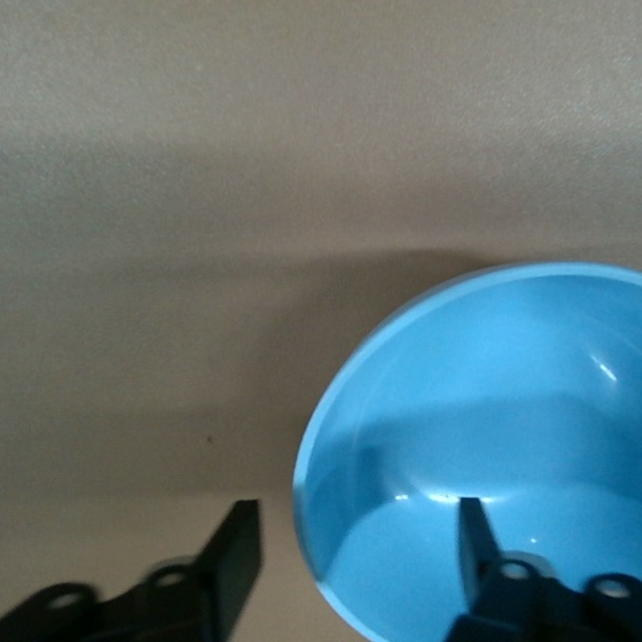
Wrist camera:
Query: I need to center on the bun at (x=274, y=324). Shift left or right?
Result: Can't see any bun
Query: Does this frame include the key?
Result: No
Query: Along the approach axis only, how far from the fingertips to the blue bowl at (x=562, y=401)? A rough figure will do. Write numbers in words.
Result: Three centimetres
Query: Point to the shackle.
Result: No shackle in view
